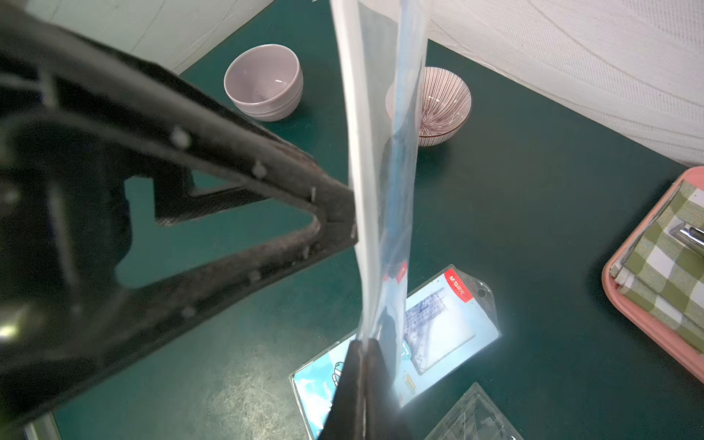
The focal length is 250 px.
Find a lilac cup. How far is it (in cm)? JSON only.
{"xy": [267, 82], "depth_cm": 42.1}
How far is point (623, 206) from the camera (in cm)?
31.5
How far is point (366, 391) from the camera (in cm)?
7.0
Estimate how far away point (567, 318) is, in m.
0.274
